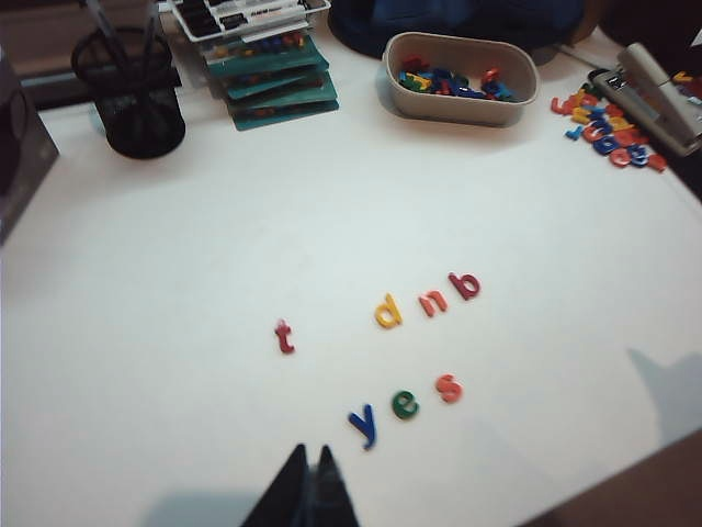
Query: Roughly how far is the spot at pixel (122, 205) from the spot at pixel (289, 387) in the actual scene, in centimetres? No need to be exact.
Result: 26 centimetres
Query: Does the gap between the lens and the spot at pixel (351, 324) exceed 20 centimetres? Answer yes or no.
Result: yes
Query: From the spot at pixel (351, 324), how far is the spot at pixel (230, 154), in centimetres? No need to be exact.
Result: 25 centimetres
